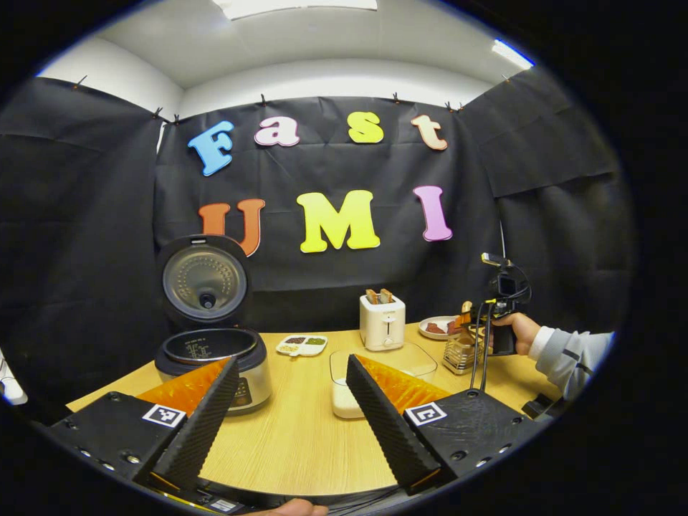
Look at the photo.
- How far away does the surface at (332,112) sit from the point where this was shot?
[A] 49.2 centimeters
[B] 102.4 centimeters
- B
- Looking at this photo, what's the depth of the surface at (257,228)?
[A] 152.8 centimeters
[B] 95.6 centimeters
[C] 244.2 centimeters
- B
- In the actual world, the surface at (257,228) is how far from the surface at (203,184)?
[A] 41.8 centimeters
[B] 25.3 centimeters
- A
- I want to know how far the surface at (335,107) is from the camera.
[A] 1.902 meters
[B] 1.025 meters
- B
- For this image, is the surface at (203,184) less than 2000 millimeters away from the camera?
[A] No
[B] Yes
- B
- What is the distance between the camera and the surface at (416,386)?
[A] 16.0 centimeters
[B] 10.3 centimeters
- B
